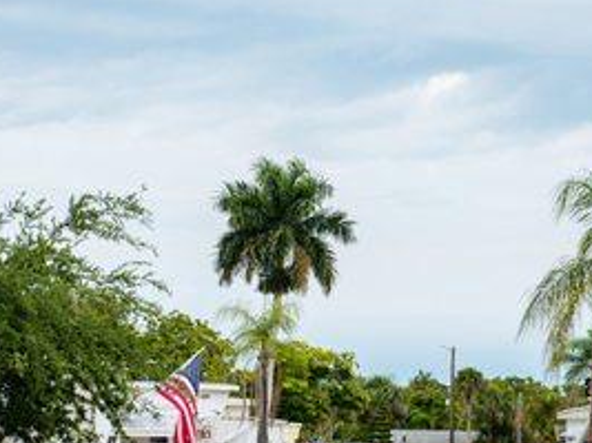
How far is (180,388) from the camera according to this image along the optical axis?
2621 centimetres

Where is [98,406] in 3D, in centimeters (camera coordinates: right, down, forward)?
(-229, 215, 1918)

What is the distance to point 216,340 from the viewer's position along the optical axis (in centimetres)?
6410

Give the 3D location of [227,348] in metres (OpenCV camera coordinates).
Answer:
(-2.33, 4.33, 55.97)

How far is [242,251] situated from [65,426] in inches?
948

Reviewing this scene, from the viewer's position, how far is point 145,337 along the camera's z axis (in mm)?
19860

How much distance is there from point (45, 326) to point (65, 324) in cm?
25

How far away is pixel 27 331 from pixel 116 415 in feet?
6.47

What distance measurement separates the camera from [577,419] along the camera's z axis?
57.4m

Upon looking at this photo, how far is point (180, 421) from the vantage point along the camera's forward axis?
27.0 meters

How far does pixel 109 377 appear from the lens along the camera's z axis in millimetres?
18757

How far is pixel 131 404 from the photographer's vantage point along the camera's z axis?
19512mm

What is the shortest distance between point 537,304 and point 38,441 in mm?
10160

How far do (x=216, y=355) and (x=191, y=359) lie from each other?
35152 mm

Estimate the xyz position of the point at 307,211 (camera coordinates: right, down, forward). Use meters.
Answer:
(0.29, -0.26, 43.48)

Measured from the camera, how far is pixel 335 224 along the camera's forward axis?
43.7 metres

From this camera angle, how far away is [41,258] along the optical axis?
1916 centimetres

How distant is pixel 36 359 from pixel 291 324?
24.9 meters
